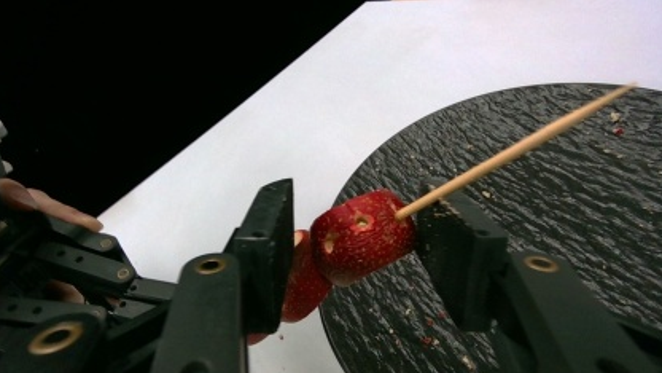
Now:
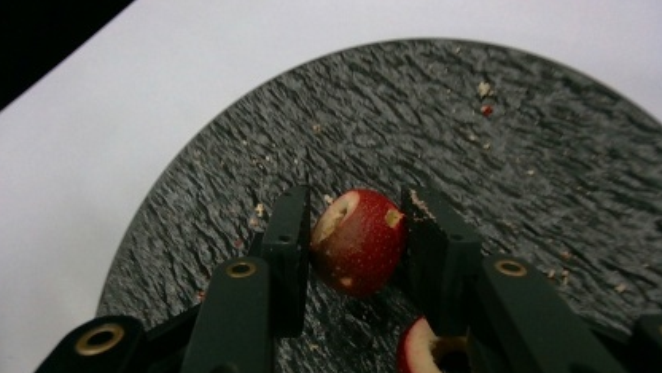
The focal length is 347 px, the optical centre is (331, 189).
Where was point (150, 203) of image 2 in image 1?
[342, 195]
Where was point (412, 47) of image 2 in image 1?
[549, 89]
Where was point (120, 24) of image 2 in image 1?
[281, 81]
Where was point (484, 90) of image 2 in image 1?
[615, 117]
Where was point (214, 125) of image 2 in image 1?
[386, 144]
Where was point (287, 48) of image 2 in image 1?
[428, 95]
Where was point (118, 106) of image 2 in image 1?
[286, 137]
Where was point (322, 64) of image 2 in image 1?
[472, 103]
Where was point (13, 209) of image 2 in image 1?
[210, 207]
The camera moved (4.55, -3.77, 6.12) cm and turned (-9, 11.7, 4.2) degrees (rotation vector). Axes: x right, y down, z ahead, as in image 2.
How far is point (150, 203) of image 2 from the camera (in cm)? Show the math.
In image 1: (342, 195)
Lens distortion: small
Without the rotation = (342, 195) rotated by (9, -11.7, -4.2) degrees = (269, 142)
Shift in x = 269 − 150 = 119 px
Pixels from centre = 269 − 331 = -62 px
Depth = (focal length × move right − pixels from centre × move ahead) / shift = (347 × 4.55 − (-62) × 6.12) / 119 = (1578.85 − (-379.44)) / 119 = 1958.29 / 119 = 16.5 cm
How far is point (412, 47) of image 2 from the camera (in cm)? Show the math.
In image 1: (549, 89)
Lens distortion: small
Without the rotation = (549, 89) rotated by (9, -11.7, -4.2) degrees = (461, 27)
Shift in x = 461 − 412 = 49 px
Pixels from centre = 461 − 331 = 130 px
Depth = (focal length × move right − pixels from centre × move ahead) / shift = (347 × 4.55 − 130 × 6.12) / 49 = (1578.85 − 795.6) / 49 = 783.25 / 49 = 16.0 cm
